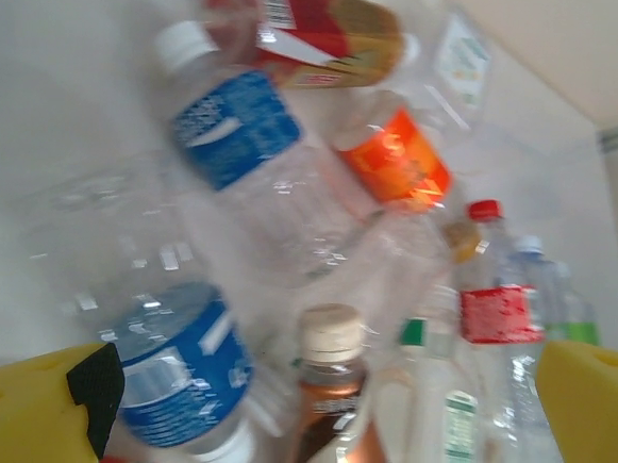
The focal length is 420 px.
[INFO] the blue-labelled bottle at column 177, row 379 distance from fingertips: 10.0 centimetres
